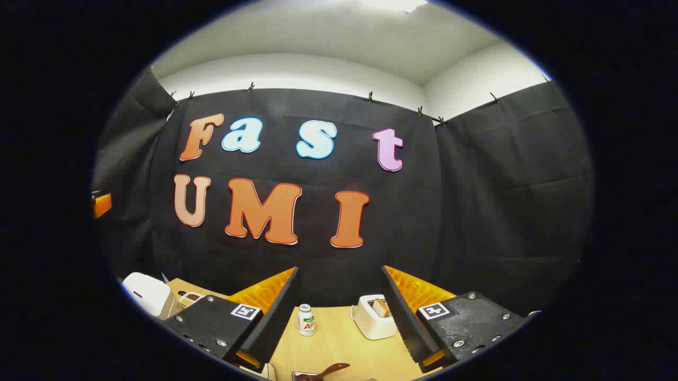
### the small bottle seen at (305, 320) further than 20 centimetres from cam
yes

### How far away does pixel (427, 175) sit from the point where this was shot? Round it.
93 centimetres

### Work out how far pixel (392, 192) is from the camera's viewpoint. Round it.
85 centimetres

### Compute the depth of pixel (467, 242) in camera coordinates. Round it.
71 centimetres

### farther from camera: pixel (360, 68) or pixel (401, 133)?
pixel (360, 68)

